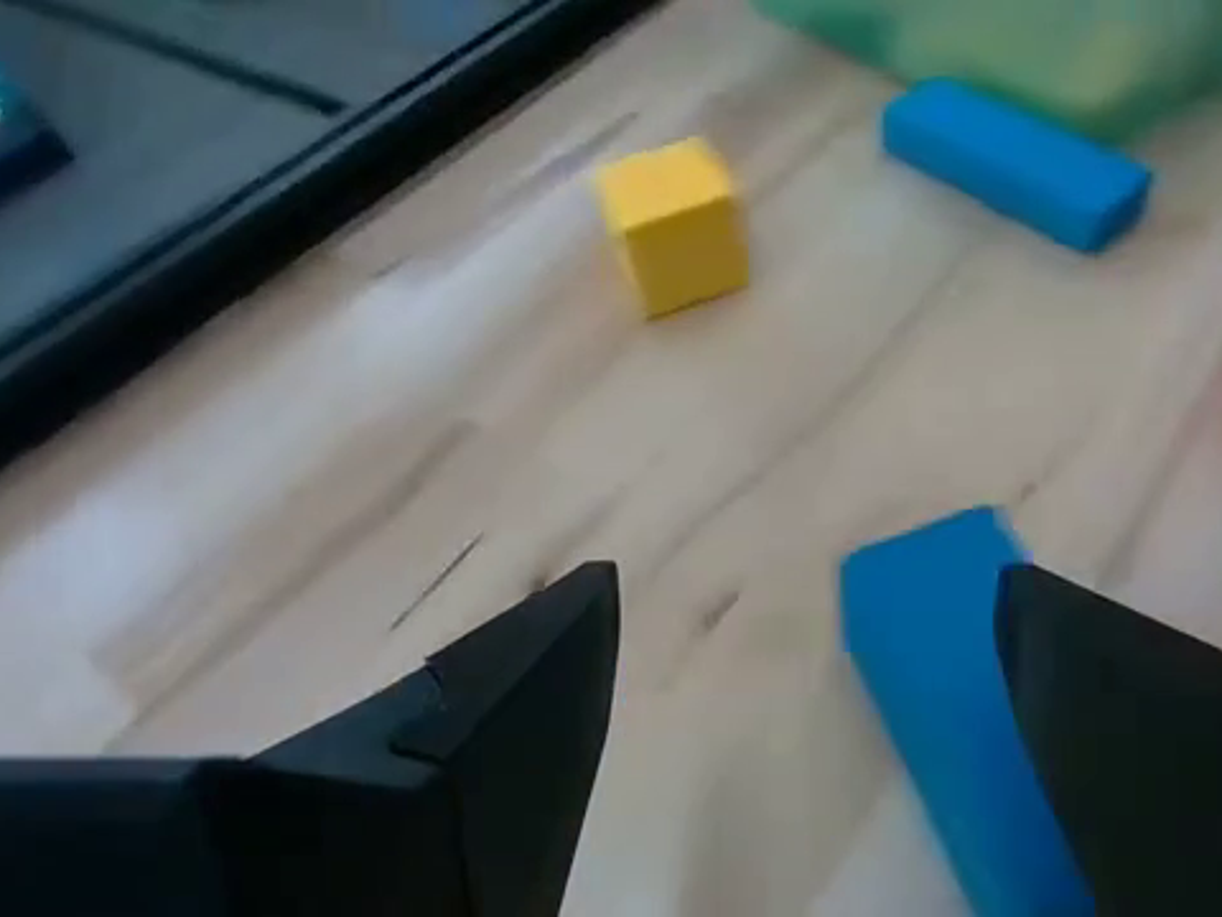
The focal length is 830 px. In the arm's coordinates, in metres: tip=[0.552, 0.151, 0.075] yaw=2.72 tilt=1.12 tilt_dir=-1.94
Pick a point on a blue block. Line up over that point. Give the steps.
Blue block: at (945, 689)
Going straight down, the gripper lands at: (821, 773)
Error right in the picture ~ 0.020 m
Error up in the picture ~ 0.000 m
Picture right, in the arm's axes = (cos(yaw), sin(yaw)) = (cos(2.72), sin(2.72)) = (-0.912, 0.409)
Picture up, in the arm's axes = (-sin(yaw), cos(yaw)) = (-0.409, -0.912)
Move = error right * picture right + error up * picture up = 0.020 * (-0.912, 0.409) + 0.000 * (-0.409, -0.912) = (-0.018, 0.008) m
Goal = tip + move = (0.552, 0.151) + (-0.018, 0.008) = (0.534, 0.159) m
Distance to move = sqrt((-0.018)**2 + 0.008**2) = 0.01970 m
Lined up before moving (within 0.02 m)? 0.01970 < 0.02, so yes
